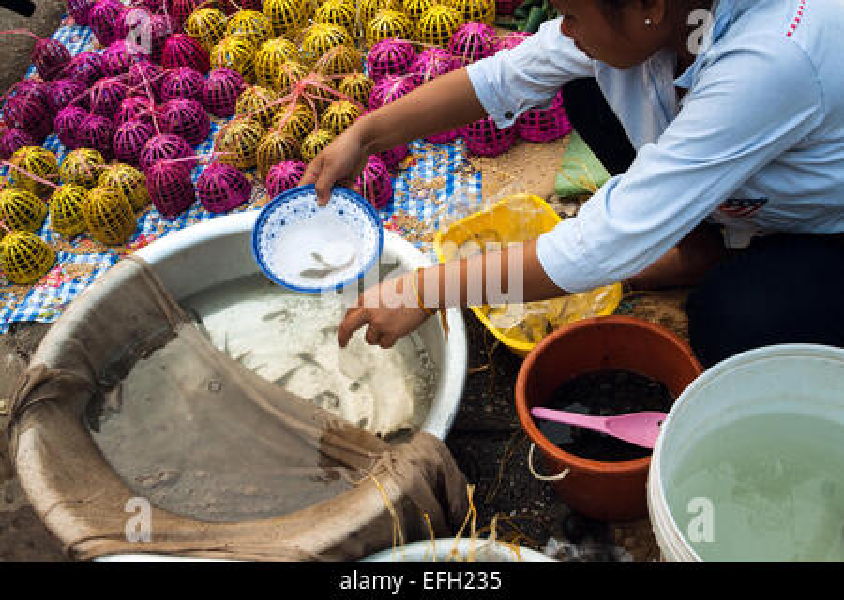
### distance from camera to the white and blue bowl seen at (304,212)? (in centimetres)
156 cm

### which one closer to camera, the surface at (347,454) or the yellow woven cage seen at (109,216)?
the surface at (347,454)

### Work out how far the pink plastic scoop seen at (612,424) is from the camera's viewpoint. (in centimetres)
141 cm

